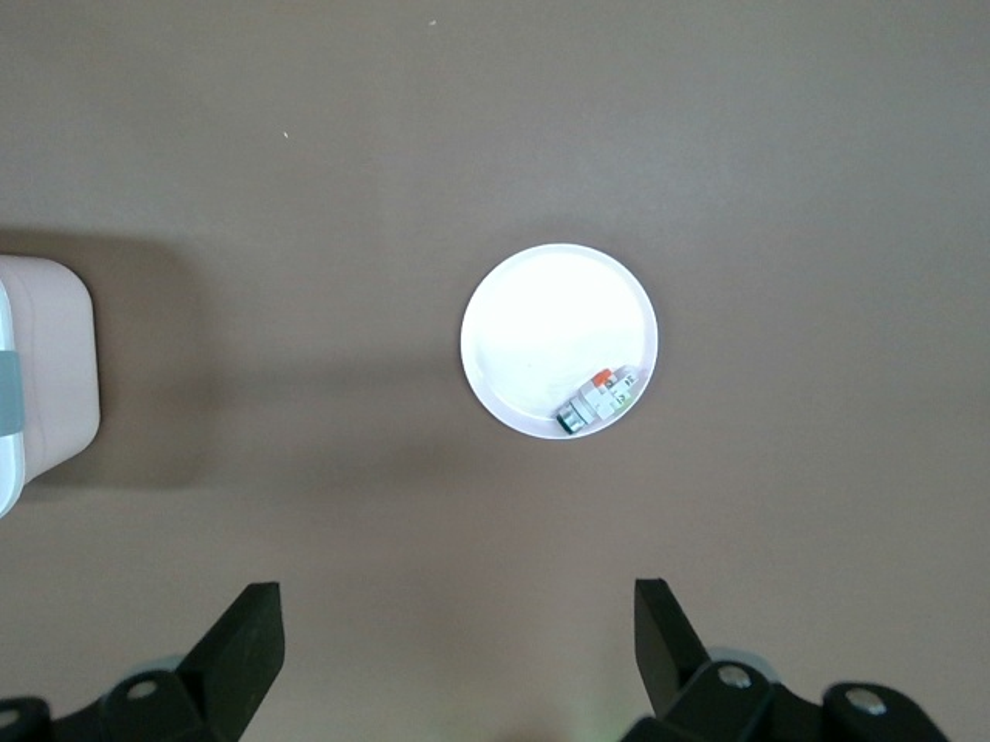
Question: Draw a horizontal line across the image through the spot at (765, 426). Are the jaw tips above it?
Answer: No.

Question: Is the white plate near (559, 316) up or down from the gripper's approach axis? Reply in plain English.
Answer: It's up in the gripper's frame.

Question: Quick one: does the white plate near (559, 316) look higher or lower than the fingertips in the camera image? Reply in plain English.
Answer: The white plate near (559, 316) is higher in the camera image.

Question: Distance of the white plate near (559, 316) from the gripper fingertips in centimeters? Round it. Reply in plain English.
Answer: 43 cm, roughly.

